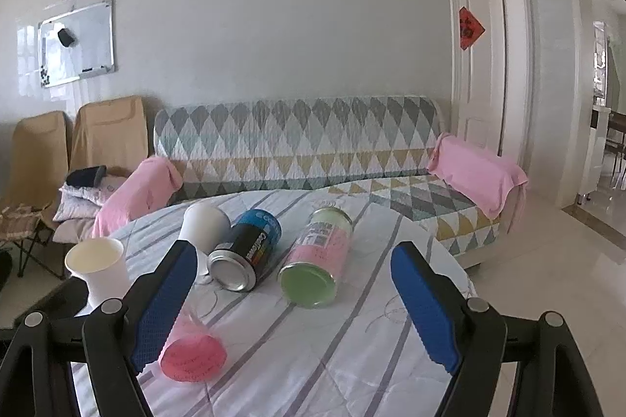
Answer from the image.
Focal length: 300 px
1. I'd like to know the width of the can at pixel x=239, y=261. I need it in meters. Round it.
About 0.06 m.
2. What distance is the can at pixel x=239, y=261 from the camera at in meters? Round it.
Around 0.32 m.
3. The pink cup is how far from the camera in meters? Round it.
It's roughly 0.21 m from the lens.
